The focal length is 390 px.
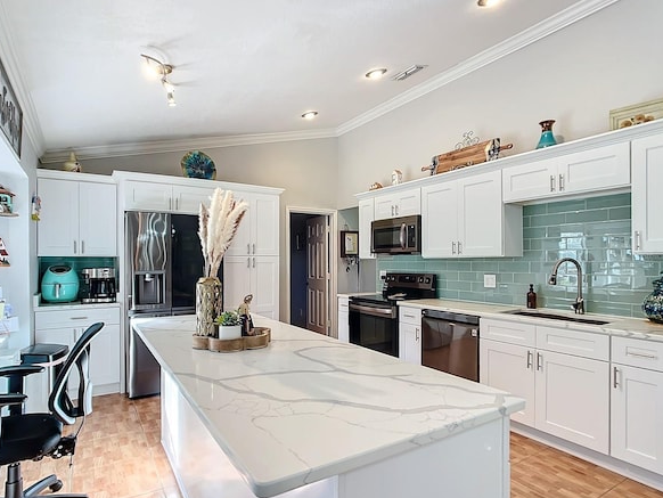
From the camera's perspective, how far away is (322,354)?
5.57ft

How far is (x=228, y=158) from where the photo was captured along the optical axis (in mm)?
4940

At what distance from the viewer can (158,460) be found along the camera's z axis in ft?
8.21

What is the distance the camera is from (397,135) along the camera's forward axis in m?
4.67

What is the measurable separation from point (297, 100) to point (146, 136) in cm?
169

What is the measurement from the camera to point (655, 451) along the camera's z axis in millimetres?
2184

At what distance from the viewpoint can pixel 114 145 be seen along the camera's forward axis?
4.31m

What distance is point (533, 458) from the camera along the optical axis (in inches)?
102

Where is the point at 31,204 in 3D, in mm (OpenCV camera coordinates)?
(-2588, -382, 3318)

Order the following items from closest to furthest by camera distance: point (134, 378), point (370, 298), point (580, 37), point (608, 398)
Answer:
point (608, 398)
point (580, 37)
point (134, 378)
point (370, 298)

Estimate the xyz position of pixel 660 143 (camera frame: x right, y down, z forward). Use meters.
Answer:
(1.90, -0.61, 2.34)

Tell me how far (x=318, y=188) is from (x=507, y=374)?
3.48m

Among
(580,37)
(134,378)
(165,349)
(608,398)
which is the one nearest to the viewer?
(165,349)

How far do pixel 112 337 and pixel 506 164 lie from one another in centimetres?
389

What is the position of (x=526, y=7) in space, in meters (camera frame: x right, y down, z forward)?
(1.41, -1.75, 2.92)

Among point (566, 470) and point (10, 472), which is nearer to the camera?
point (10, 472)

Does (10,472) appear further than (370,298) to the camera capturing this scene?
No

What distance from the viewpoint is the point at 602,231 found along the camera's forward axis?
290 cm

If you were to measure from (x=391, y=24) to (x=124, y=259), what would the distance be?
3061mm

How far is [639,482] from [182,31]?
146 inches

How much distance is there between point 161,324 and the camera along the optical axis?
238cm

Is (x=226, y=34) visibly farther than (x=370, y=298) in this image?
No

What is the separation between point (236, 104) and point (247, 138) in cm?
131
